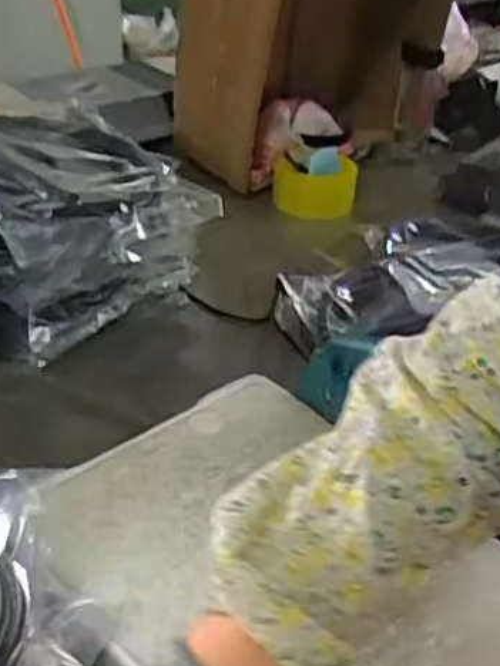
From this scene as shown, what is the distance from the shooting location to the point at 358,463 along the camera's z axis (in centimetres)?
36.3

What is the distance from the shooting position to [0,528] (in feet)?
1.60

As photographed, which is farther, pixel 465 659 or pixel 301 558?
pixel 465 659

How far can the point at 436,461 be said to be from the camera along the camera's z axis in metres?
0.36

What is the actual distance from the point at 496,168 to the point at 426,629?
2.766ft

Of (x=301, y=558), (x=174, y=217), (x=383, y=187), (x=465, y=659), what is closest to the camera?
(x=301, y=558)

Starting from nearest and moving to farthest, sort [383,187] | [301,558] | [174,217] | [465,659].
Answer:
[301,558]
[465,659]
[174,217]
[383,187]

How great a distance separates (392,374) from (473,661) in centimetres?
25.5

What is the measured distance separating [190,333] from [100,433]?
19.0 centimetres

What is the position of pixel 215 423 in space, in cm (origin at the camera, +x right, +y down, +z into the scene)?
(-3.0, 7.9, 71.3)

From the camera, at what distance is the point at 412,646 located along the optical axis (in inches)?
20.84

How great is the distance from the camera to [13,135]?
92.0 centimetres

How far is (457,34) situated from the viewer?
145.6cm

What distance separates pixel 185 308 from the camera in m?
0.96

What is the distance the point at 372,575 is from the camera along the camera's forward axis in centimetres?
34.7

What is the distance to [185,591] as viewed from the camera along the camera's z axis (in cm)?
56.0

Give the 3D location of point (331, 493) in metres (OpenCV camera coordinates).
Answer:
(0.037, 0.073, 0.364)

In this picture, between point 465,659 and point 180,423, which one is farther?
point 180,423

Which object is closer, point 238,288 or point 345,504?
point 345,504

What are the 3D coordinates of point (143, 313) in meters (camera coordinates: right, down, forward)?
(-0.120, -0.020, 0.939)

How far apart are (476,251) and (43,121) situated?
21.42 inches

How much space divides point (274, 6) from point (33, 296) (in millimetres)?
589

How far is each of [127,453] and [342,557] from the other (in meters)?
0.36
